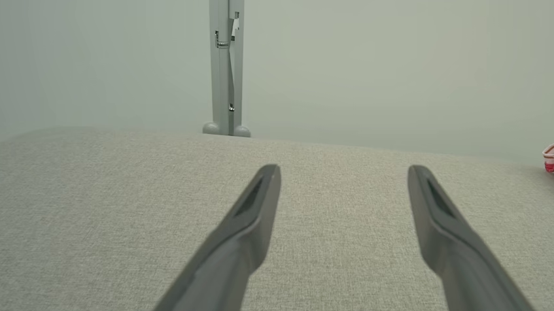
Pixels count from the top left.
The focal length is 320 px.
Can you tell how much farther the camera is from the spot at pixel column 76, row 98 than from the spot at pixel column 65, row 257? No need to be exact. -> 19 inches
Is the spot at pixel column 267, row 82 at less than 50 inches from the camera? -> yes
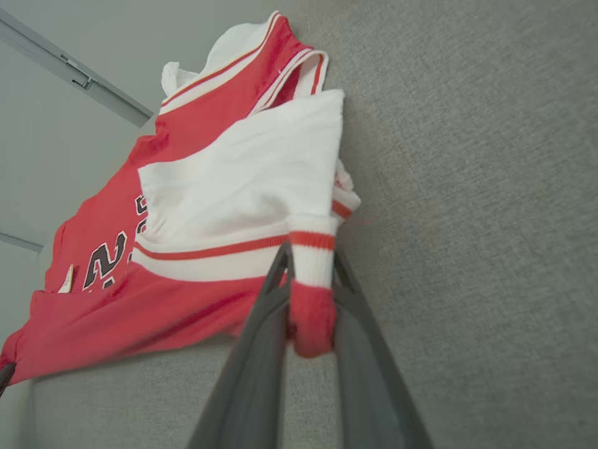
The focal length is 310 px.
Can you tell how much farther the camera is from the spot at pixel column 146, row 360 than from the spot at pixel column 574, row 182? No need to be exact. -> 4 inches
Is the spot at pixel column 564, row 405 at less than 1.7 inches from the camera? -> no
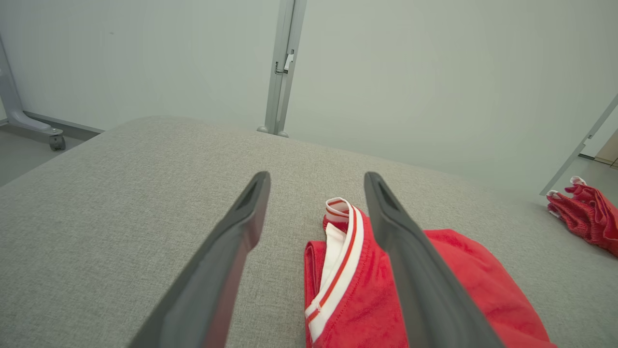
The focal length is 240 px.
Can you tell how much farther the camera is from the spot at pixel column 570, row 151 than from the spot at pixel column 140, row 233? No need to be exact. -> 19 inches
Is the spot at pixel column 462, row 116 at less than 64 inches from the camera? -> yes
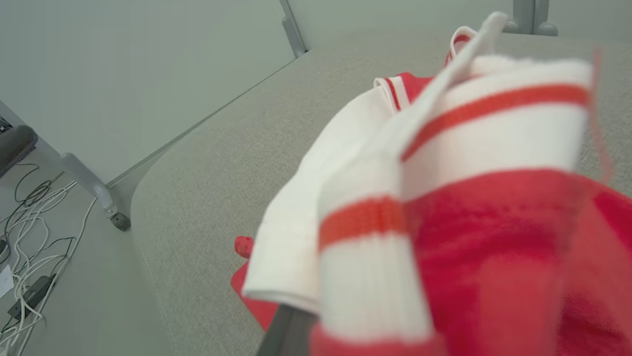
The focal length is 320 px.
Is the spot at pixel column 212, row 83 at less than 30 inches from the camera? -> no
